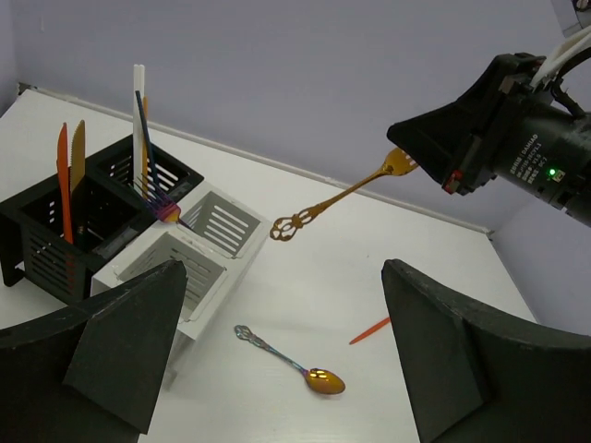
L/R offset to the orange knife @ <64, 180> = left by 0.223 meters
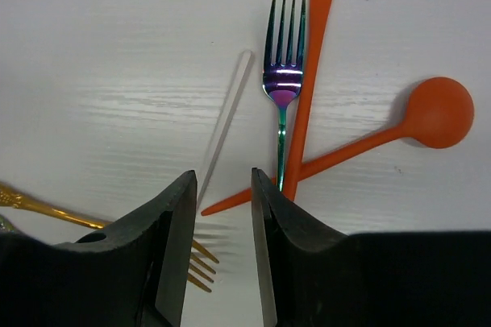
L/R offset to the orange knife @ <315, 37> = right by 0.054 meters
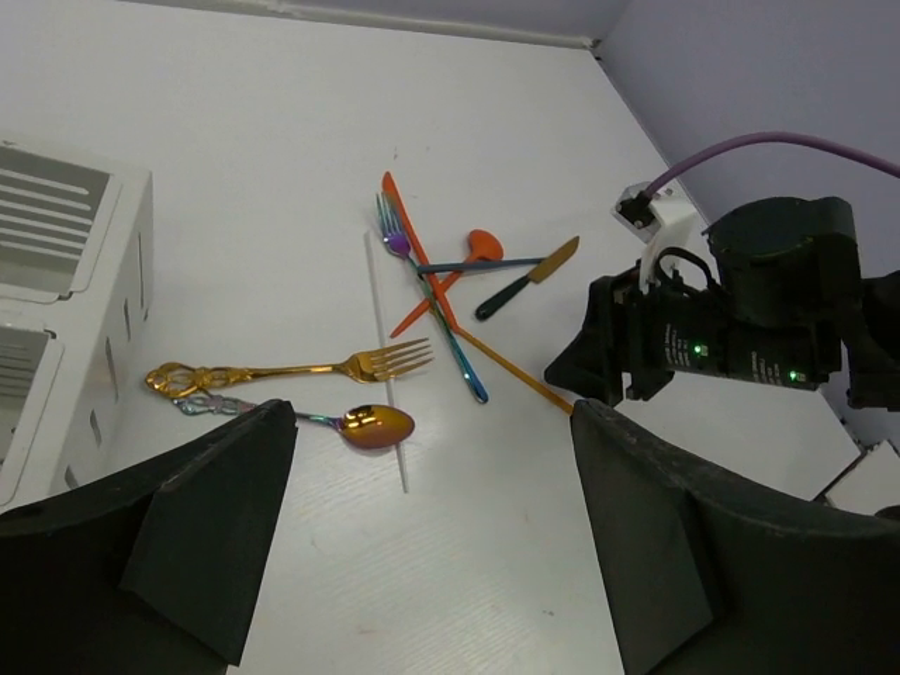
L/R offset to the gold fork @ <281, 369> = left by 0.119 meters
